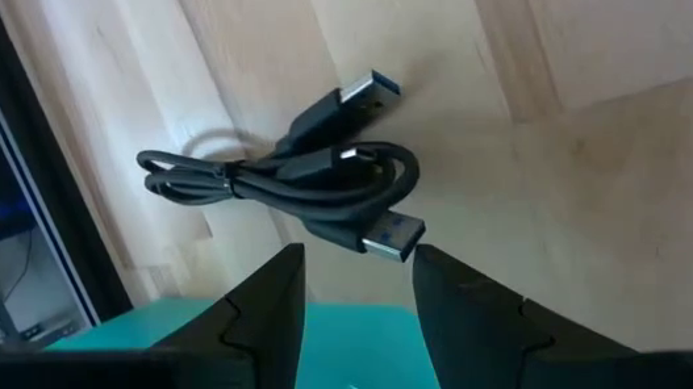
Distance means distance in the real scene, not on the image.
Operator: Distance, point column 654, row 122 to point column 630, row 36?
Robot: ~21 millimeters
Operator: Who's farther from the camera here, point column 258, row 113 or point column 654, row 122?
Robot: point column 258, row 113
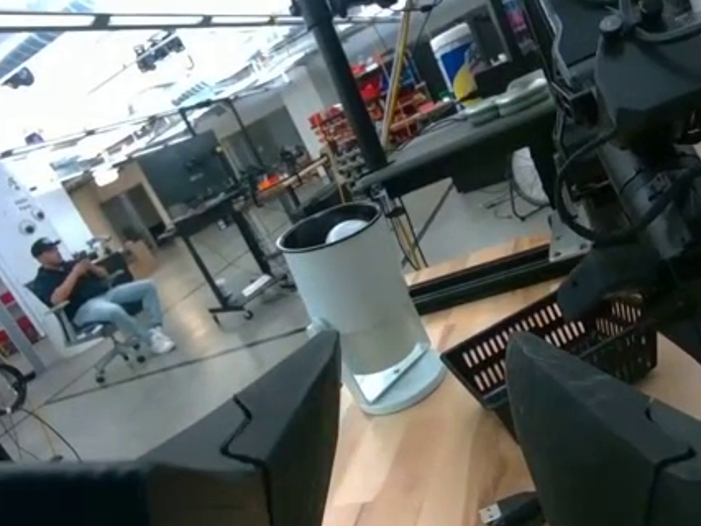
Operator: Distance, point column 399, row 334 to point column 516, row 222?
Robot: ~2892 millimeters
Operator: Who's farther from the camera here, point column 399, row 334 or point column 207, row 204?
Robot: point column 207, row 204
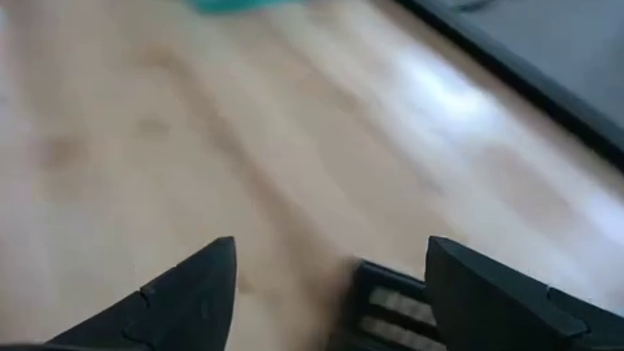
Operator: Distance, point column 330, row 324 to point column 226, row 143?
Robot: ~149 millimeters
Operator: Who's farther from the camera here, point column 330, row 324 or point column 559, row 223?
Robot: point column 559, row 223
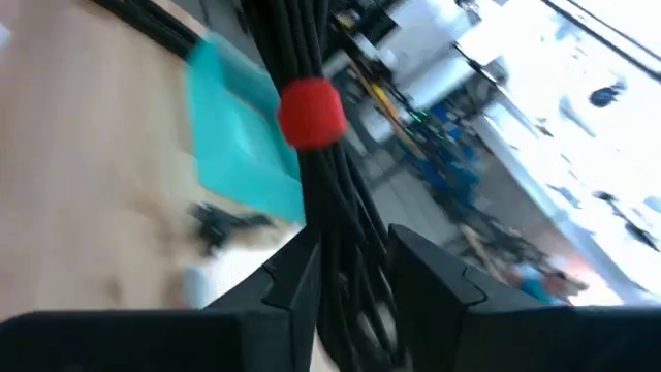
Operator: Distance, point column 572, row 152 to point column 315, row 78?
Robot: ~4890 millimeters
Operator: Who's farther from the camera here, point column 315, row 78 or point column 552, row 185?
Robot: point column 552, row 185
